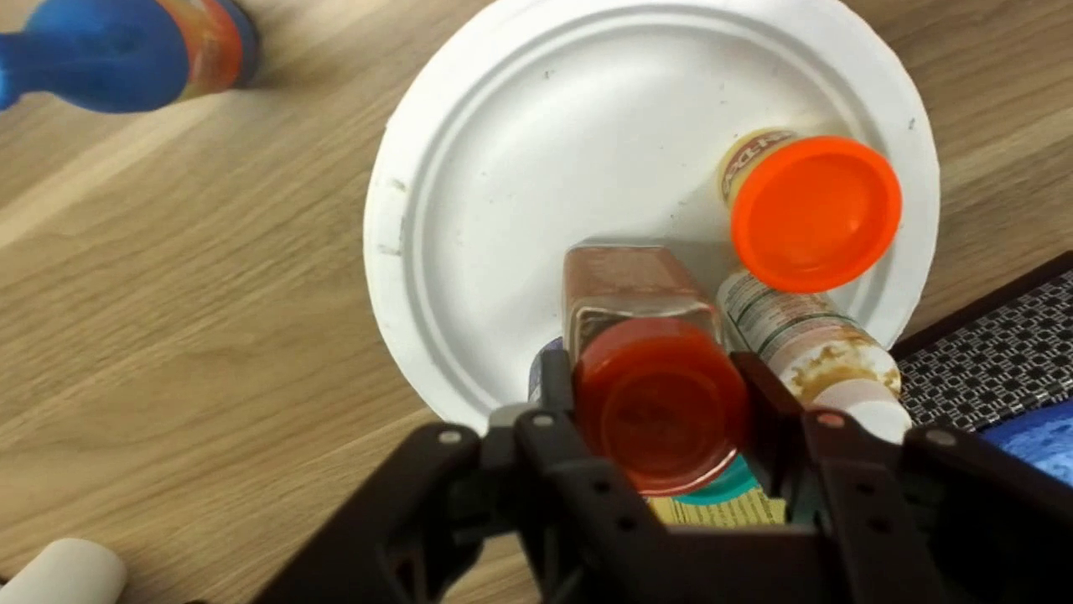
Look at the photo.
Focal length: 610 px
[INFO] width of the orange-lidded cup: 5.3 centimetres
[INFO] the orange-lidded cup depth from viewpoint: 19.3 centimetres
